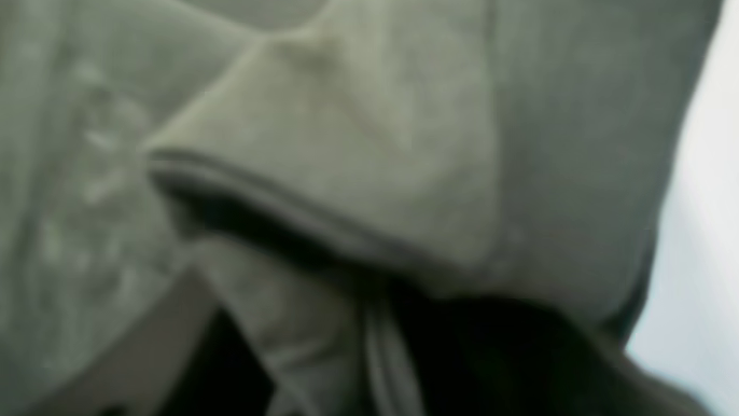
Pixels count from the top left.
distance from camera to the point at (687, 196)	0.18 meters
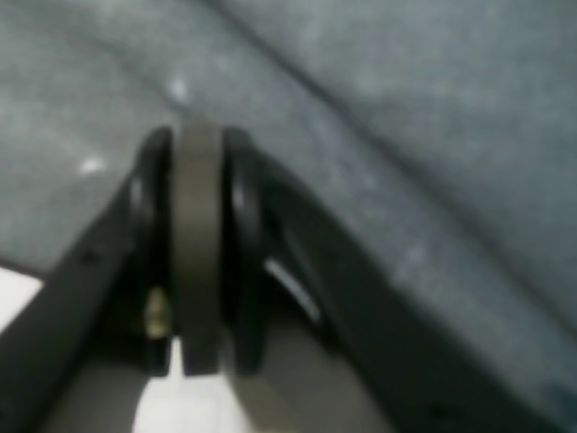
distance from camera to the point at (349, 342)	0.07 meters
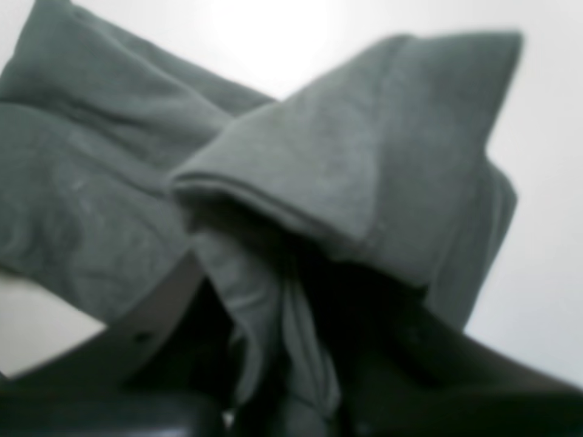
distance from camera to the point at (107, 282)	0.17 meters
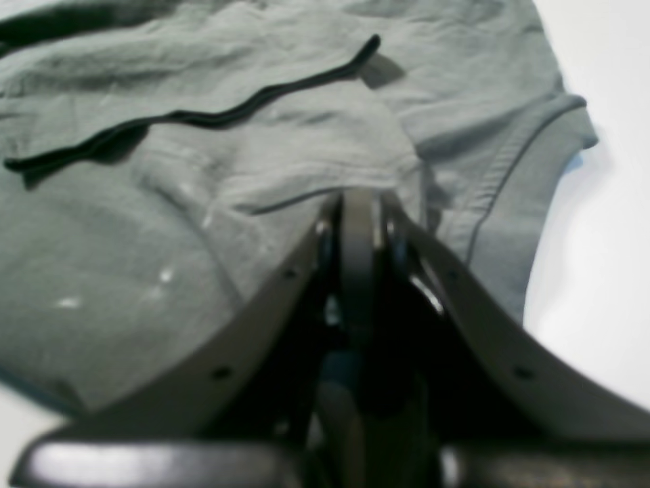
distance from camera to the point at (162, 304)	0.12 meters
